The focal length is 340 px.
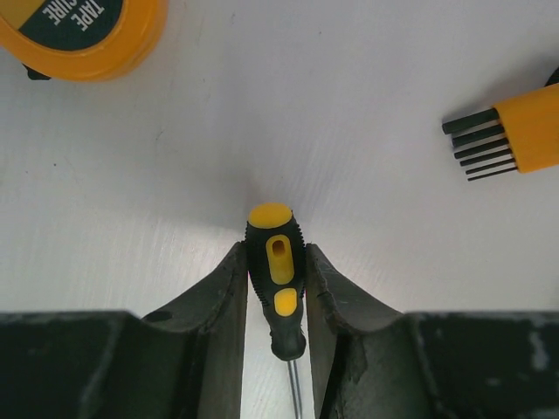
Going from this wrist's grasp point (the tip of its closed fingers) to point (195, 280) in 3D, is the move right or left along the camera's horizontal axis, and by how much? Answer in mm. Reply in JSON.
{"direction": "left", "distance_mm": 41}

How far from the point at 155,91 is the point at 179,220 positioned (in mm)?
57

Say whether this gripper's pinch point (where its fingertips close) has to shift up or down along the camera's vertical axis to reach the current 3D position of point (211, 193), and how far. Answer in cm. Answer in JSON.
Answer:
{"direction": "up", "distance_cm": 2.6}

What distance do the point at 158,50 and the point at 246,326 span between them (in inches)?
5.48

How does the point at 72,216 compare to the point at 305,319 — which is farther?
the point at 305,319

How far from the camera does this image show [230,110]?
0.473ft

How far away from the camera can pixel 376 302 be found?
0.276 ft

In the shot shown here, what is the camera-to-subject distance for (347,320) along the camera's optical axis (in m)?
0.068

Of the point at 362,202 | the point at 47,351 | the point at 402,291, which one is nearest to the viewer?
the point at 47,351

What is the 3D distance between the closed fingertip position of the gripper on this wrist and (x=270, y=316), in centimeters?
3.0

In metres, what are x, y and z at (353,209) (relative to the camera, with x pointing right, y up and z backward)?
(0.035, 0.001, -0.167)

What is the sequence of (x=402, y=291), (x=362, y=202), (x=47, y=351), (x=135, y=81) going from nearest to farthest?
1. (x=47, y=351)
2. (x=135, y=81)
3. (x=362, y=202)
4. (x=402, y=291)

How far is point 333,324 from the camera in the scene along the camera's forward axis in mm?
68

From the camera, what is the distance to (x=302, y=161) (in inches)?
6.13

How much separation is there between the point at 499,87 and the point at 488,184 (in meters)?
0.047

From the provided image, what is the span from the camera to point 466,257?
186 mm

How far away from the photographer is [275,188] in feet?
0.520

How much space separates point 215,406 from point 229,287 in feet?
0.097

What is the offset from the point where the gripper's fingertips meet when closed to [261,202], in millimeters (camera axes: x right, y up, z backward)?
(-7, 22, -11)

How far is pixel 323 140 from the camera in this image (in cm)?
15.4

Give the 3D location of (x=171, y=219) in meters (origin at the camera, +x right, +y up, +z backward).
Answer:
(-0.051, -0.004, -0.158)

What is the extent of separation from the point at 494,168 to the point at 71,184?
0.645 feet

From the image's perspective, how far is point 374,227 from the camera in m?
0.172

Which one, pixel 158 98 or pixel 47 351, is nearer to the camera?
pixel 47 351

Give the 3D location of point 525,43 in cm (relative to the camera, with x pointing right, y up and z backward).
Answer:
(10.8, 7.4, -15.0)

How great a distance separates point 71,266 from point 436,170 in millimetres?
181

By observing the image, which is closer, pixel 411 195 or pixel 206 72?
pixel 206 72
